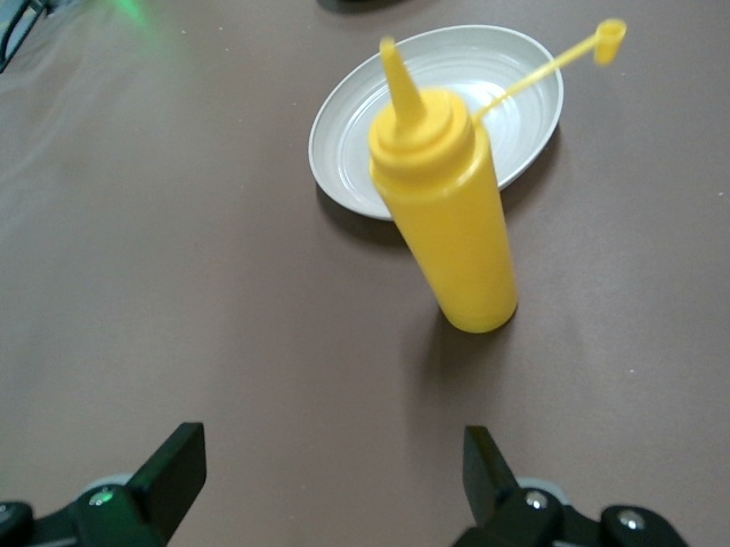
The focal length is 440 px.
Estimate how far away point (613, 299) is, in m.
0.254
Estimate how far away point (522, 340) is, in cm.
26.0
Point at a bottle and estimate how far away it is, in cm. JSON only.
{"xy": [451, 217], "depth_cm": 17.0}
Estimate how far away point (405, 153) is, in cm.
15.5
